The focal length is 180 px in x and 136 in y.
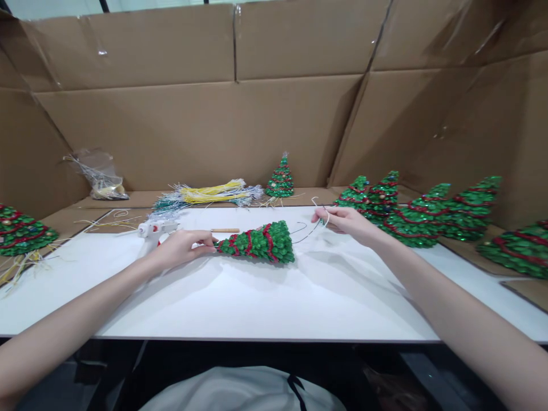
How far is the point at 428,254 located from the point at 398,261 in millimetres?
191

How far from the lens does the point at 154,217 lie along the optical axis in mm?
458

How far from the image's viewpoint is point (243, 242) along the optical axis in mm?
329

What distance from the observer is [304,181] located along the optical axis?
762 millimetres

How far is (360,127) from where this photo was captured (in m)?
0.640

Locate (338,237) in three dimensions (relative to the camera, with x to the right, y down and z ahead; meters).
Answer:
(0.139, 0.096, 0.459)

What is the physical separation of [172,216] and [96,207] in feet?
0.954

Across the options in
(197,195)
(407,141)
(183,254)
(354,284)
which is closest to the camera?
(183,254)

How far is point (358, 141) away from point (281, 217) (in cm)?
42.9

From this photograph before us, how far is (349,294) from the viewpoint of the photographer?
12.71 inches

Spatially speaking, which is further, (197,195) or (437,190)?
(197,195)

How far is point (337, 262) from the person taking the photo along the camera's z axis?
1.271 feet

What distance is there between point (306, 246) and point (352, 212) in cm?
13.4

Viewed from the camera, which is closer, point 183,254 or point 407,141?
point 183,254

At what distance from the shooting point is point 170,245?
26.8cm

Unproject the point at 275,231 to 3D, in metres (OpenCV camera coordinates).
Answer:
(0.000, 0.060, 0.322)

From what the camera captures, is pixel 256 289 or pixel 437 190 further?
pixel 437 190

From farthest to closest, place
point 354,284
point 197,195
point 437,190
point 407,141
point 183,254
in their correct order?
point 407,141 > point 197,195 > point 437,190 > point 354,284 > point 183,254

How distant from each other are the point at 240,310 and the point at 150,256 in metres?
0.175

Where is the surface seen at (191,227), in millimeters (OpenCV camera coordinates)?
(-216, 79, 435)

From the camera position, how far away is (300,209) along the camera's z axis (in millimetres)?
579

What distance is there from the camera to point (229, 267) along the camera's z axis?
0.335 meters

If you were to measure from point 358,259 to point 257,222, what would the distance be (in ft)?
0.774
